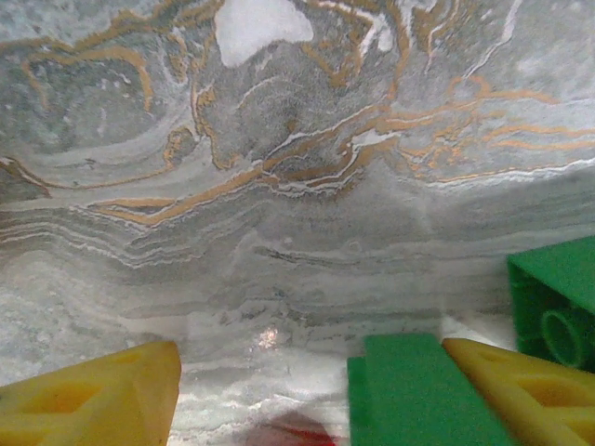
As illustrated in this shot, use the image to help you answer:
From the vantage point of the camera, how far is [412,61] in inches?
3.27

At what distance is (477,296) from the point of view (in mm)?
97

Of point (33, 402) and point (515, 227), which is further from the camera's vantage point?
point (515, 227)

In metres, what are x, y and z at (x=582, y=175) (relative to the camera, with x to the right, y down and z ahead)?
(0.070, -0.012, 0.089)

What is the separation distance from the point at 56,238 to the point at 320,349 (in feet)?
0.25

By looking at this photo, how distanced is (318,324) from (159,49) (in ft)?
0.26

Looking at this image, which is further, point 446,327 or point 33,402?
point 446,327

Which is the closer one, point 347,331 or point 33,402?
point 33,402

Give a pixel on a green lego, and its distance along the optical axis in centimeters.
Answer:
(409, 391), 7.1 centimeters

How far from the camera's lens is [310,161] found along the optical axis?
8.8 centimetres

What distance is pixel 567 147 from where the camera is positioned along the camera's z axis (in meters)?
0.09

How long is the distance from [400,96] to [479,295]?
0.185ft

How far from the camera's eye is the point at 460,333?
0.328 ft

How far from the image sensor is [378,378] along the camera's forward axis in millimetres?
77

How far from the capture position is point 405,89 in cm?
8.4

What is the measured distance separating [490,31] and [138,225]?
0.10 meters

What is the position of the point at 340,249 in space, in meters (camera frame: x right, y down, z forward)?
(0.010, 0.007, 0.094)

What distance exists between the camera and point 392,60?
0.272ft
